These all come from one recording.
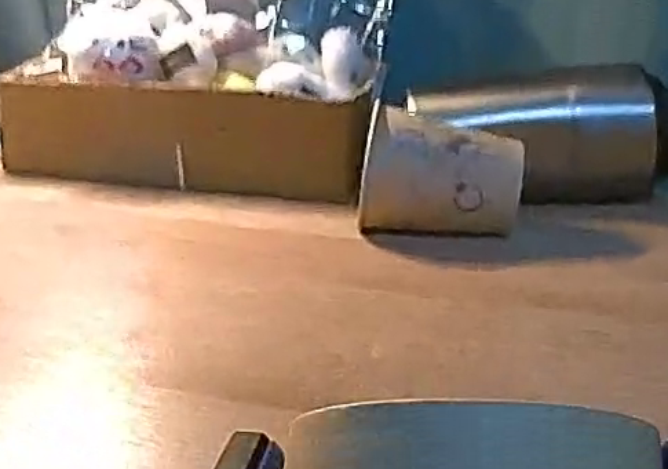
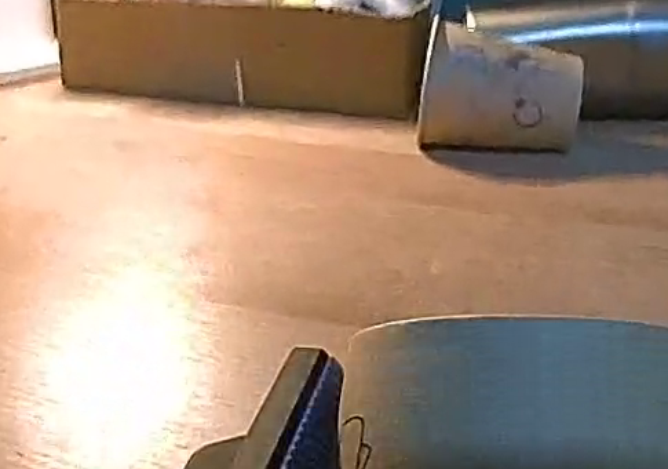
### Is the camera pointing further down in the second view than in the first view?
yes

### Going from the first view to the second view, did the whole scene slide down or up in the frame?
up

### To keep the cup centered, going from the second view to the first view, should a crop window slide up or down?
down

